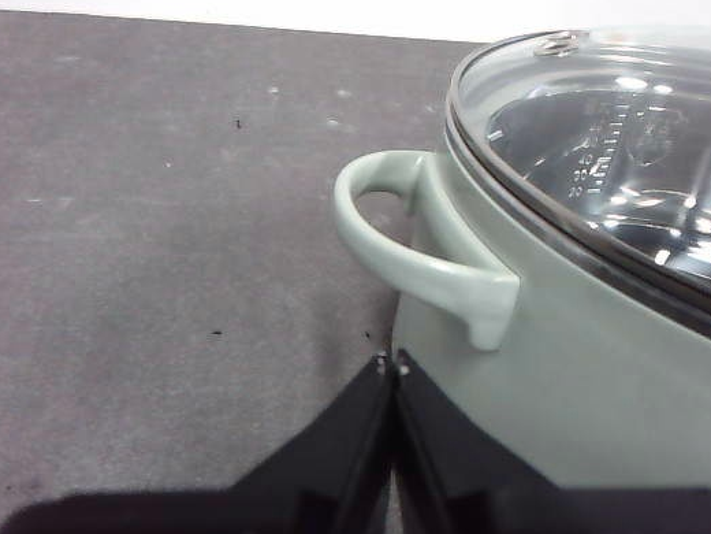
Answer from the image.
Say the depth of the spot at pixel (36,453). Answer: That's 25.5 cm.
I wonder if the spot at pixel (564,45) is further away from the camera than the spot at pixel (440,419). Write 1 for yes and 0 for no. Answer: 1
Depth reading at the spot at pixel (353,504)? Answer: It's roughly 8.6 cm from the lens.
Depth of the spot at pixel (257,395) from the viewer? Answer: Roughly 28.4 cm from the viewpoint.
